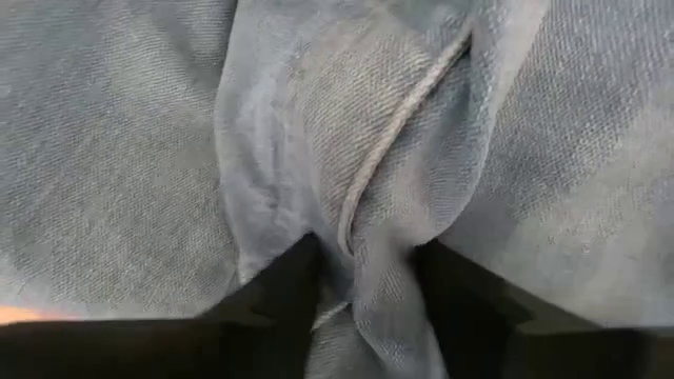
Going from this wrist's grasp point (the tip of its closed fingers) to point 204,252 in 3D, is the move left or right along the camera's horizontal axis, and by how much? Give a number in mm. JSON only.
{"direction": "left", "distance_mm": 51}

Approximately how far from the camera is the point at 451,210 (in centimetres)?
8.6

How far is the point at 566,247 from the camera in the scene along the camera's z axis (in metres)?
0.10

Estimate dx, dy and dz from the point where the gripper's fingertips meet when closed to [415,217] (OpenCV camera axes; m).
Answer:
(0.009, -0.012, -0.023)

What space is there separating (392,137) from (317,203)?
0.03m

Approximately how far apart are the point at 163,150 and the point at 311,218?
0.05m

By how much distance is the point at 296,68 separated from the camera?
0.272ft

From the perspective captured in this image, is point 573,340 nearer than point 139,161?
Yes

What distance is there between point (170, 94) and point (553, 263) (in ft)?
0.41

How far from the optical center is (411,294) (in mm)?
91

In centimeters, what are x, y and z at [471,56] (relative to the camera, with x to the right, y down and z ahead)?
(3.0, -3.1, 7.6)

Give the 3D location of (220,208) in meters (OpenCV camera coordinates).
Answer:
(-0.035, 0.005, 0.102)

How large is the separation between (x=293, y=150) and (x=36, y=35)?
8.9 centimetres

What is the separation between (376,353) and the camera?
0.10 meters

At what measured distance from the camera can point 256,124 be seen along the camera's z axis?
0.09m

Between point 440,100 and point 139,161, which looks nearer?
point 440,100

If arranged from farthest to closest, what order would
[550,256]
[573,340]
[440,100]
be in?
[550,256]
[440,100]
[573,340]

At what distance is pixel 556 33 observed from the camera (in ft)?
0.30

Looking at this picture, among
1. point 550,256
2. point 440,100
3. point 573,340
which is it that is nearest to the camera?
point 573,340

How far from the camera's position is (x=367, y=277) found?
0.280 ft

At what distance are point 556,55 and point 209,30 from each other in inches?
3.92

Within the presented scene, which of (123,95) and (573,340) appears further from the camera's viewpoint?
(123,95)

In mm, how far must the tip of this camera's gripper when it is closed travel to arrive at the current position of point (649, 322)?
96

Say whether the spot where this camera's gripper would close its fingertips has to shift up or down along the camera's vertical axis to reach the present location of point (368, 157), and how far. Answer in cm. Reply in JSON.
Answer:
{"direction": "up", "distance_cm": 2.7}

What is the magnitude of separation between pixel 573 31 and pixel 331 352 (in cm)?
11.2

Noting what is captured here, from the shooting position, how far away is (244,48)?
9.2 centimetres

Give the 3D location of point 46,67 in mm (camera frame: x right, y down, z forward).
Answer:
(-89, -38, 102)
